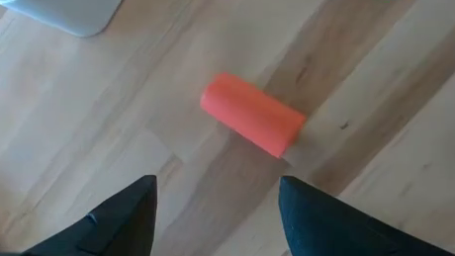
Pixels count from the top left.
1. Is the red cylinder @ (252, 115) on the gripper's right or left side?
Right
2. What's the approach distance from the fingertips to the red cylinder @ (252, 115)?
About 9.0 cm
